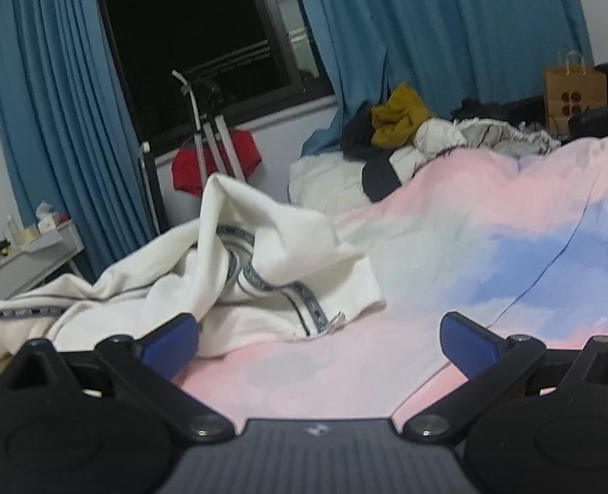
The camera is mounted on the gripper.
What's the distance to the surface at [478, 259] from the camera position? (Unit: metres) Number only. Answer: 0.420
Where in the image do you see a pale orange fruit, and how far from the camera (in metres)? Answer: Not in frame.
depth of the surface at [553, 250]
(Unit: metres) Number only. Answer: 0.389
Which is at less depth: the white garment @ [231, 282] or the surface at [79, 3]? Answer: white garment @ [231, 282]
At which pixel can you see a pink-and-blue bed, and how far away, in metres? Answer: [542, 241], 0.407 metres
